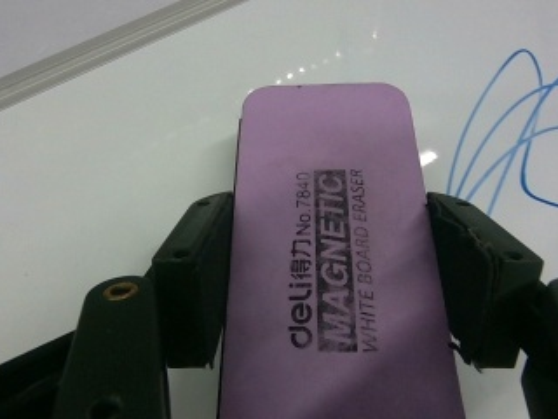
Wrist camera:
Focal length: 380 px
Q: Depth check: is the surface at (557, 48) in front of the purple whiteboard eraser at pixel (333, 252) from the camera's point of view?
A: no
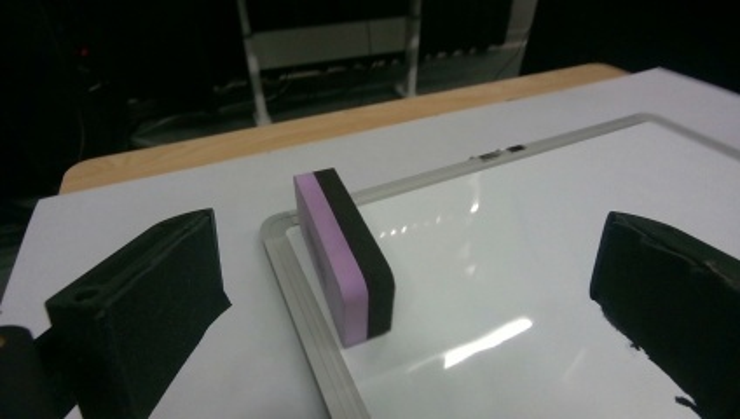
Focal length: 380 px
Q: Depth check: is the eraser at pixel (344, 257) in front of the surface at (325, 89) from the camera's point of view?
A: yes
